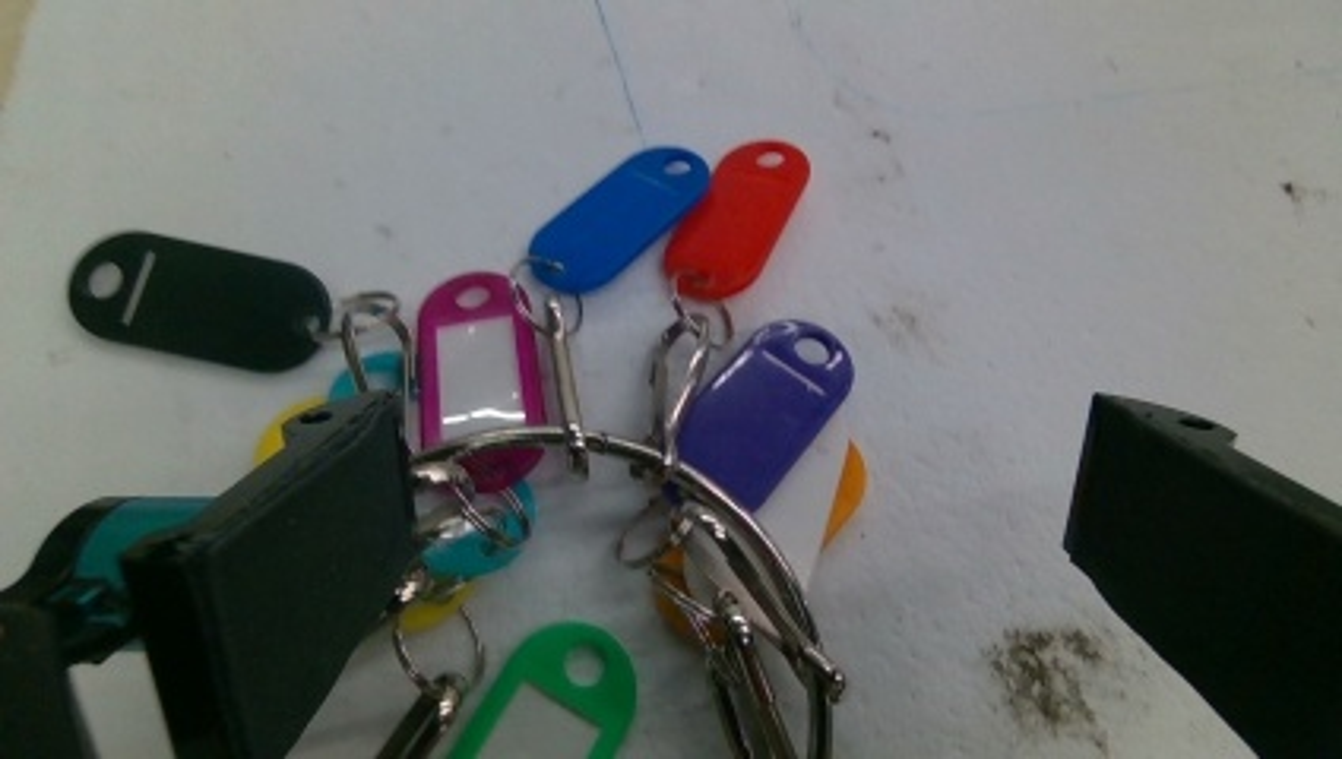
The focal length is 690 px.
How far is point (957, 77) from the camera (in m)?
0.19
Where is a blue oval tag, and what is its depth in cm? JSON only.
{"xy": [621, 219], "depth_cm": 14.7}
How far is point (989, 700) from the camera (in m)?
0.12
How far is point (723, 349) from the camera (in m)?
0.14
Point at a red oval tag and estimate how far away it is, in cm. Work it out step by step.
Position in the image: (735, 219)
Edge pixels: (701, 201), (776, 241)
Span in the image = √((776 - 701)² + (241 - 201)²) = 85 px
Actual span ≈ 1.9 cm
Depth = focal length × actual span / span in the image = 690 × 1.9 / 85 = 15.4 cm
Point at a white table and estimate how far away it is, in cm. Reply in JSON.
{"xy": [1027, 188], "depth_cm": 17.2}
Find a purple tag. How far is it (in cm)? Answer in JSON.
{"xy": [764, 412], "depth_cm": 12.5}
